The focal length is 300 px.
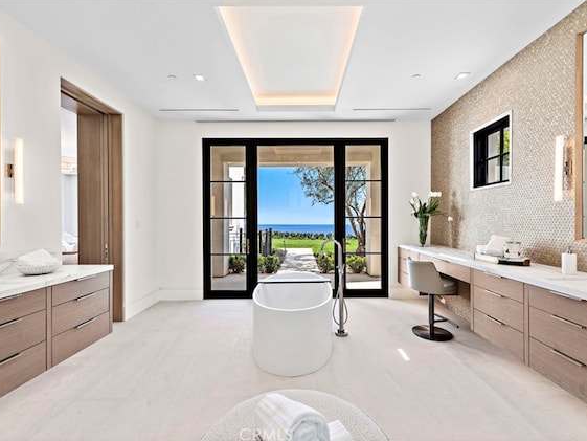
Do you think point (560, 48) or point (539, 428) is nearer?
point (539, 428)

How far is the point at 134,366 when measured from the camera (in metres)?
2.56

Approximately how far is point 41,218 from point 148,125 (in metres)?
2.26

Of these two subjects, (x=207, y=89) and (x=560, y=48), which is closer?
(x=560, y=48)

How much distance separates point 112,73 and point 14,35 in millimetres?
852

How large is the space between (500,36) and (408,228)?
106 inches

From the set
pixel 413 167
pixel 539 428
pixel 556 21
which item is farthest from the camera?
pixel 413 167

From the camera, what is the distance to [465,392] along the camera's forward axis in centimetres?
211

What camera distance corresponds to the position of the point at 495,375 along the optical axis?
7.62 feet

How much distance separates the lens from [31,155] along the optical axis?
2439 mm

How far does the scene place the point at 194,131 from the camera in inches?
181

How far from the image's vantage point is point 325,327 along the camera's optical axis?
8.32 feet

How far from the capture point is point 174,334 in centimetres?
324

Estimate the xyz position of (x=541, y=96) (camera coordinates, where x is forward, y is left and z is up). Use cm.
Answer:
(240, -202, 101)

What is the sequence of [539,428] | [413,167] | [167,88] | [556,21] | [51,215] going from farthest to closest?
[413,167] > [167,88] > [51,215] > [556,21] > [539,428]

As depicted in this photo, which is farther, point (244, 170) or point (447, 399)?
point (244, 170)

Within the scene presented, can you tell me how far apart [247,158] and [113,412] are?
3.48m

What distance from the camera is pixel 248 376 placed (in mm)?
2362

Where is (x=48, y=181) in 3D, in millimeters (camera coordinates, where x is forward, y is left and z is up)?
(2593, 2056, 326)

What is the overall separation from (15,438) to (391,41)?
364 cm

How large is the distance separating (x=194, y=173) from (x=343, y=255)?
2.60 m

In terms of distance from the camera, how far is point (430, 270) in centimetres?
299

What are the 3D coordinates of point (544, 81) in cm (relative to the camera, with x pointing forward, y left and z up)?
(236, -202, 112)
